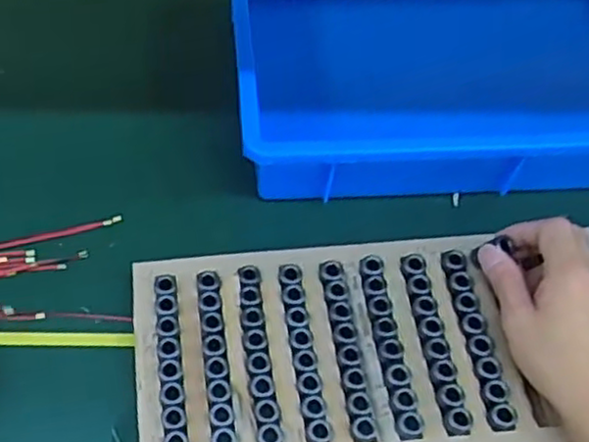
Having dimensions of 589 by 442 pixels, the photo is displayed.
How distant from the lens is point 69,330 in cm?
51.2

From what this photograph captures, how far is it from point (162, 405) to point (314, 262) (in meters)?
0.159

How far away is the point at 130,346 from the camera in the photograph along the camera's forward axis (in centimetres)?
49.8

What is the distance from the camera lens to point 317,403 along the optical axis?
0.472m

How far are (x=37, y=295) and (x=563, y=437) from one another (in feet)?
1.270

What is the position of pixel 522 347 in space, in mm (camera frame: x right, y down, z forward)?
(149, 85, 486)

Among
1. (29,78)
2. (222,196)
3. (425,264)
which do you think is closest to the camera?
(425,264)

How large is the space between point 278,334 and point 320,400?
0.186 ft

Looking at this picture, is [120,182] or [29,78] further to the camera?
[29,78]

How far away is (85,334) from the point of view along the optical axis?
19.99 inches

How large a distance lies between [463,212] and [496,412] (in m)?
0.188

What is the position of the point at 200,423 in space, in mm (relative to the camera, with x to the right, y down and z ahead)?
(-63, 136, 463)

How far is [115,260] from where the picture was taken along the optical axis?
557 millimetres

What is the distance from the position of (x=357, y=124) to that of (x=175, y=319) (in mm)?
258

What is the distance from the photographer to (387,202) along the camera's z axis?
616mm

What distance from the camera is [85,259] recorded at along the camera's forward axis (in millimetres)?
558

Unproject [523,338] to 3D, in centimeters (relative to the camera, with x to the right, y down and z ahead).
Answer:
(14.9, 7.9, 48.5)

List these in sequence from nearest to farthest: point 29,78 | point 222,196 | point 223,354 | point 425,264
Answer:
1. point 223,354
2. point 425,264
3. point 222,196
4. point 29,78

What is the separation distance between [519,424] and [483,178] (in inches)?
7.85

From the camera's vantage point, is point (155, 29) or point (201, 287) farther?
point (155, 29)

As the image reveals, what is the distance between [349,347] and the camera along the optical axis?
499 millimetres

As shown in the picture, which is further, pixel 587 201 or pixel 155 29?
pixel 155 29

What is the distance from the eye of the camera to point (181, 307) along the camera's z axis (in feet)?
1.693
